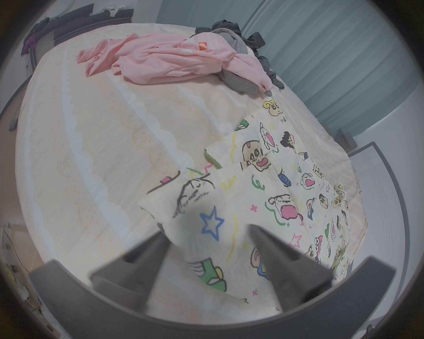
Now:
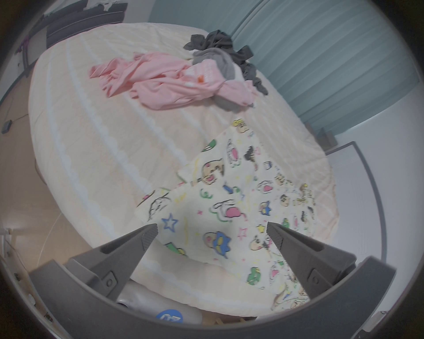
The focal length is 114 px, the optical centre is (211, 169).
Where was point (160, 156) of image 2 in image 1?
[130, 140]
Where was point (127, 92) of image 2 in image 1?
[110, 69]
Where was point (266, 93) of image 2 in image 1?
[282, 87]
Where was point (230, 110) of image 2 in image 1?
[245, 93]
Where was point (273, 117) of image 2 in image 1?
[293, 111]
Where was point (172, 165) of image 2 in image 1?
[148, 155]
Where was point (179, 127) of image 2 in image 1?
[171, 103]
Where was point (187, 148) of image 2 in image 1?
[179, 131]
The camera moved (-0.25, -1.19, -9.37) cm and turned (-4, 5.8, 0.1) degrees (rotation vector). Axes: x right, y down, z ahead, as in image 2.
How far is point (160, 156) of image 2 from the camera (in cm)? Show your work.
In image 1: (130, 140)
Lens distortion: too large to triangulate
Depth ≈ 17.7 cm
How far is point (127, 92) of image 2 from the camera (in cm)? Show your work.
In image 1: (110, 69)
Lens distortion: too large to triangulate
Depth ≈ 17.5 cm
